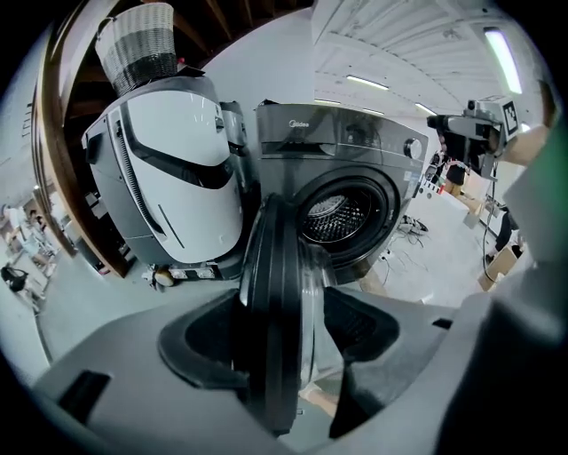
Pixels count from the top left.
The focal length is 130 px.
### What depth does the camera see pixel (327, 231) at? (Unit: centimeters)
Roughly 71.1 cm from the viewpoint.

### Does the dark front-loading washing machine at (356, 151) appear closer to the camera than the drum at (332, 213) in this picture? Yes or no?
Yes.

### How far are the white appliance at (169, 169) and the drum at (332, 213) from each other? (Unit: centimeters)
Around 79.9 cm, point to point.

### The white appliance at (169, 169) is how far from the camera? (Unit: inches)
The white appliance at (169, 169) sits about 15.1 in away.

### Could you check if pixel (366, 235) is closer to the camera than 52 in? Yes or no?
Yes.

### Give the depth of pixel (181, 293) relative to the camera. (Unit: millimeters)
It's 712 mm away.

